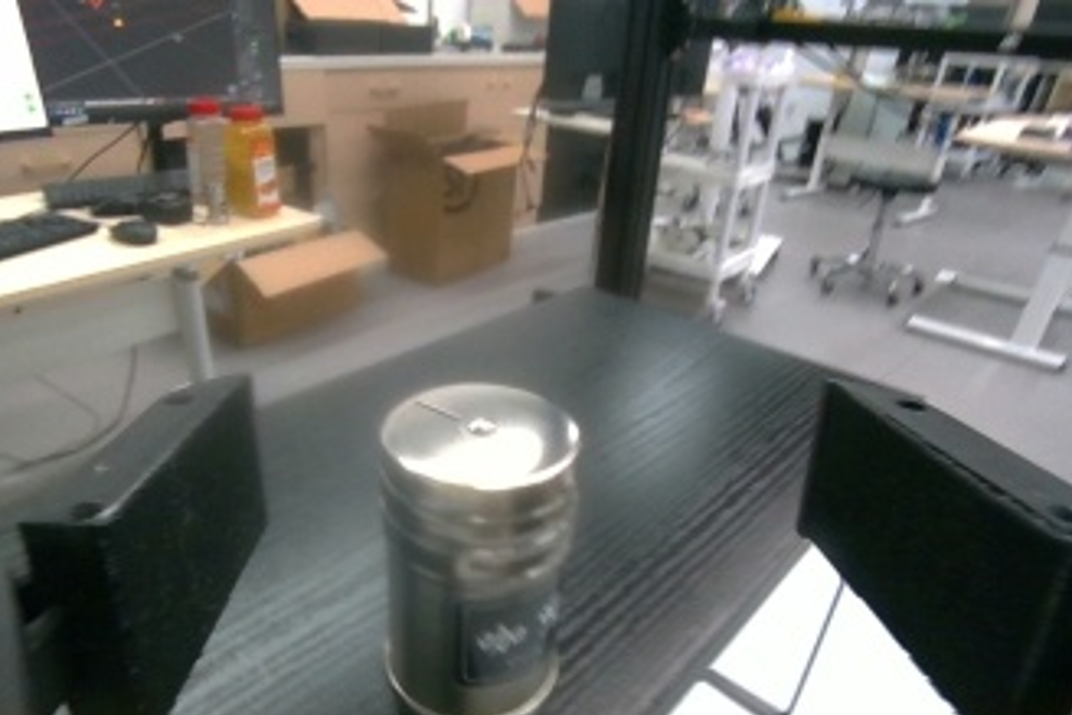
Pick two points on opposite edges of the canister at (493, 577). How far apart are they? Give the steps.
Actual size ~ 3.4 cm
Edge pixels: (390, 577), (557, 577)
Size in pixels = 557 - 390 = 167 px
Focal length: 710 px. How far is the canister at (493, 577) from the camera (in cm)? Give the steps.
Depth = focal length * actual size / size in pixels = 710 * 3.4 / 167 = 14.5 cm
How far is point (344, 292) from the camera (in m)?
2.52
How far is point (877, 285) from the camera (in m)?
3.01
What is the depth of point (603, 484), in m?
0.26
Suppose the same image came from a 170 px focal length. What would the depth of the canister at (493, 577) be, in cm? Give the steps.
Depth = focal length * actual size / size in pixels = 170 * 3.4 / 167 = 3.5 cm
